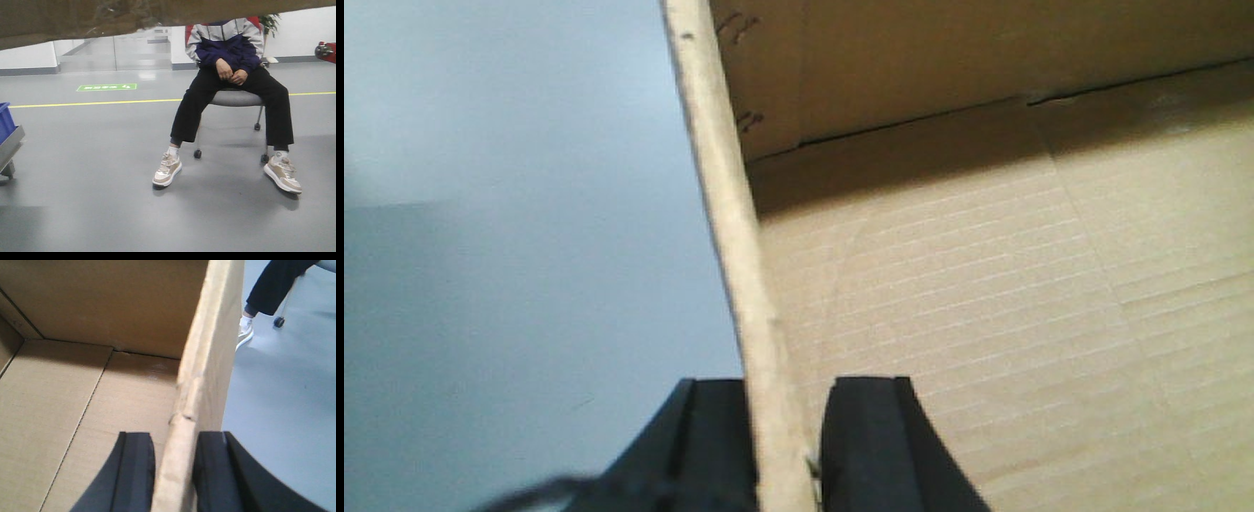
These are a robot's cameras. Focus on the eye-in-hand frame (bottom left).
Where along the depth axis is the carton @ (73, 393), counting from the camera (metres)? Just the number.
0.347

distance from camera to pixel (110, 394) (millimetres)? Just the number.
338

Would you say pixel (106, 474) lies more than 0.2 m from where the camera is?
no

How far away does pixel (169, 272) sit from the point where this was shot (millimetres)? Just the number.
211

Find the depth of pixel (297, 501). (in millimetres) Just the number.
68

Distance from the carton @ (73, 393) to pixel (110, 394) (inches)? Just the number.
1.8

